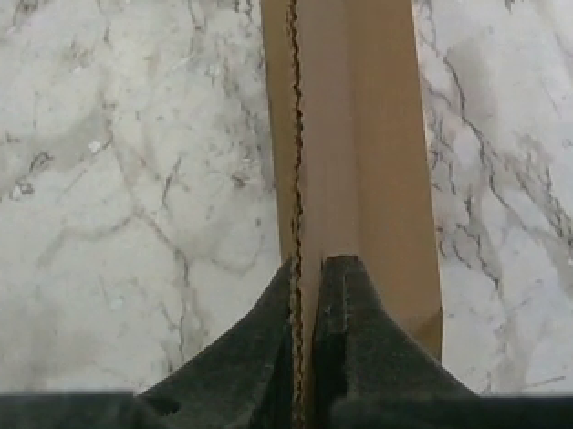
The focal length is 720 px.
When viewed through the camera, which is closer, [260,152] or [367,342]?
[367,342]

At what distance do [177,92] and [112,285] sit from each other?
0.345 feet

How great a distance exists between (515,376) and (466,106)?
5.47 inches

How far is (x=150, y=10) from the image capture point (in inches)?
15.53

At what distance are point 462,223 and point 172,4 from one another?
196 mm

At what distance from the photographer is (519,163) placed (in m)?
0.362

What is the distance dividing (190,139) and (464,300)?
0.163 meters

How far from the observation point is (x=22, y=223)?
38.1 cm

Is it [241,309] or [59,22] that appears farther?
[59,22]

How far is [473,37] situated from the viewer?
375 mm

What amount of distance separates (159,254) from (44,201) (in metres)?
0.067

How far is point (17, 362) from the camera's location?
1.211 feet

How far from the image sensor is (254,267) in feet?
1.200

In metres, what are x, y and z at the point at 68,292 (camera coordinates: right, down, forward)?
(-0.108, 0.039, 0.372)

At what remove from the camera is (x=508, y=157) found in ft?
1.189

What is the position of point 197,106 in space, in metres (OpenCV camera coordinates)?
(-0.046, -0.057, 0.383)

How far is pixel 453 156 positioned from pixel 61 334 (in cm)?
21.6

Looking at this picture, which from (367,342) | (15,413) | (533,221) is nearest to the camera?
(15,413)

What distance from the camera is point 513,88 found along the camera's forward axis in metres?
0.368

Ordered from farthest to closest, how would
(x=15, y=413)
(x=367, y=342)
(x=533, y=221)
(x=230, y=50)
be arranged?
(x=230, y=50) → (x=533, y=221) → (x=367, y=342) → (x=15, y=413)

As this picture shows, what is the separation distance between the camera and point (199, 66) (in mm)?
386

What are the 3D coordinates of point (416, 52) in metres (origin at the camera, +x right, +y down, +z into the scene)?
(0.070, -0.087, 0.377)
